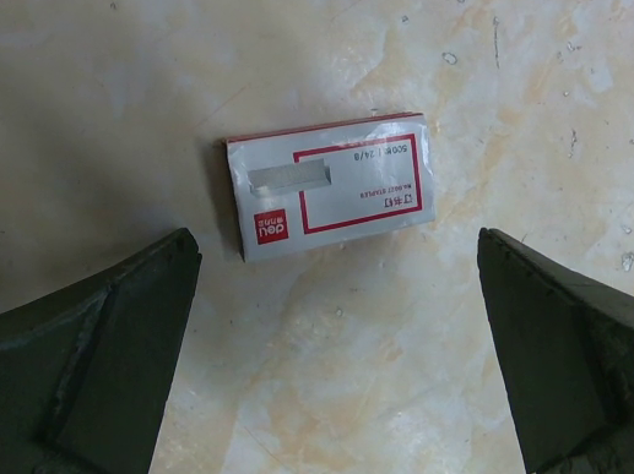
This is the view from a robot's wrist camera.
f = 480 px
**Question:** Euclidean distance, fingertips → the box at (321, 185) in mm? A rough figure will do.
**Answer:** Approximately 19 millimeters

